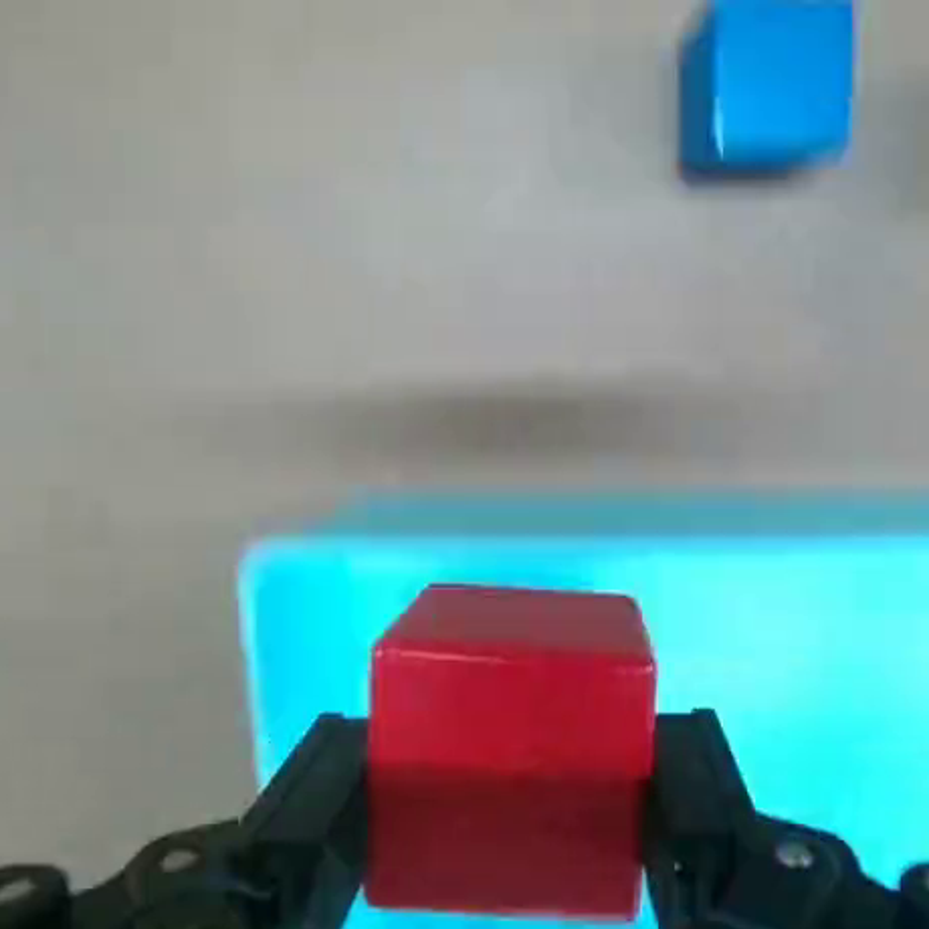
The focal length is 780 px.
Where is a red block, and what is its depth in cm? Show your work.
Location: (507, 748)
Edge pixels: (368, 745), (652, 760)
Size in the image = √((652 − 368)² + (760 − 745)²) = 284 px
True size ≈ 4.3 cm
Distance = focal length × true size / size in the image = 780 × 4.3 / 284 = 11.8 cm
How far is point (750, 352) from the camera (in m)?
0.329
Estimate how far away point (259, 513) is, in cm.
33.4
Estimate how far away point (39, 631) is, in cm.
34.1
